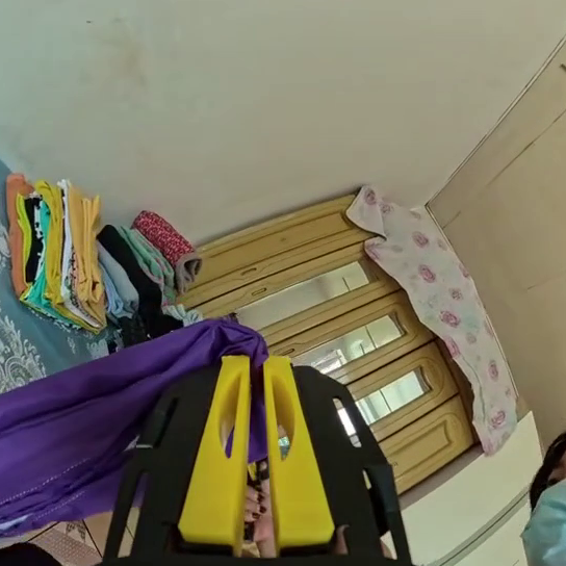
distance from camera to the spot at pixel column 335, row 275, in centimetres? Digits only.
158.4
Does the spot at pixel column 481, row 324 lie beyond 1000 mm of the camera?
yes
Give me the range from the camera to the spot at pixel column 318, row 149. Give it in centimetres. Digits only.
132.9
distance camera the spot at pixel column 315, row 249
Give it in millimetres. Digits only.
1581
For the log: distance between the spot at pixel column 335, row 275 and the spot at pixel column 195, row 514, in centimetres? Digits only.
156.5
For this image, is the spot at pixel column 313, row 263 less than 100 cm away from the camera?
no
